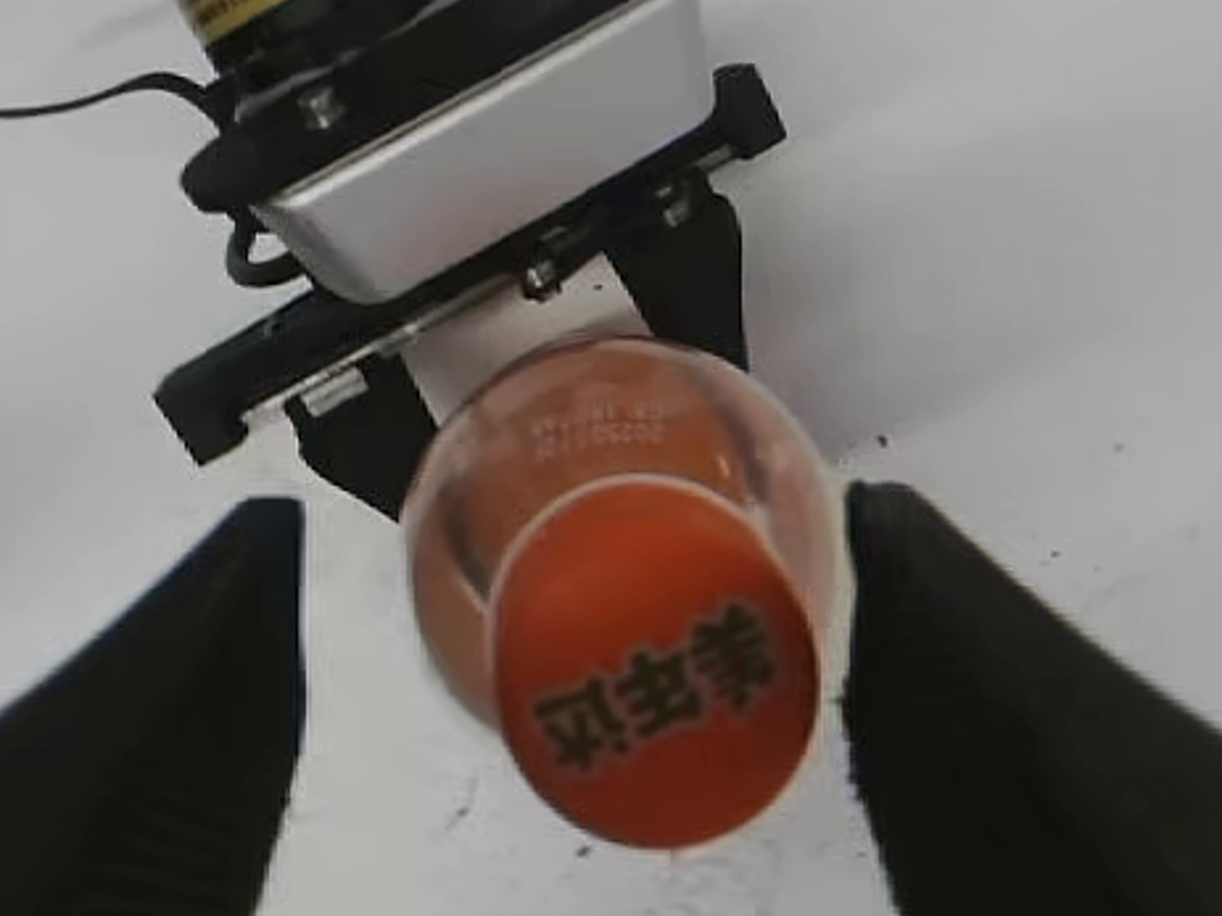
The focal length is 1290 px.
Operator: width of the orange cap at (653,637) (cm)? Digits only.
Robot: 2.9
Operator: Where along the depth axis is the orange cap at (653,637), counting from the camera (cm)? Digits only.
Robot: 11.5
